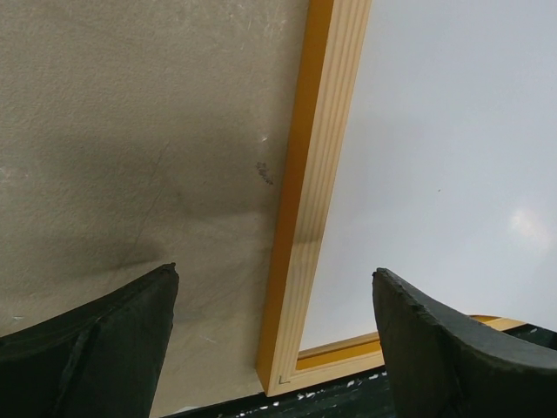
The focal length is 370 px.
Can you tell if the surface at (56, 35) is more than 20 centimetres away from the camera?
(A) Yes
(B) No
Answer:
B
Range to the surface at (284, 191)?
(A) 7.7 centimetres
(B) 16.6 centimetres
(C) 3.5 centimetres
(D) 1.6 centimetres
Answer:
B
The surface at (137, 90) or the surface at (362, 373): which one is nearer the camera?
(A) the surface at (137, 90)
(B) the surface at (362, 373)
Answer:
A
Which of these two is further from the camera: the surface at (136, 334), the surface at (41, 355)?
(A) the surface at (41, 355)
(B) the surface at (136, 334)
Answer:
B
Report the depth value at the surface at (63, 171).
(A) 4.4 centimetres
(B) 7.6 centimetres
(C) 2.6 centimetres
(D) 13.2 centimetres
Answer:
D
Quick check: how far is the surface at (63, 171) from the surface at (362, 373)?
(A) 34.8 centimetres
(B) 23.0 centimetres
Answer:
B
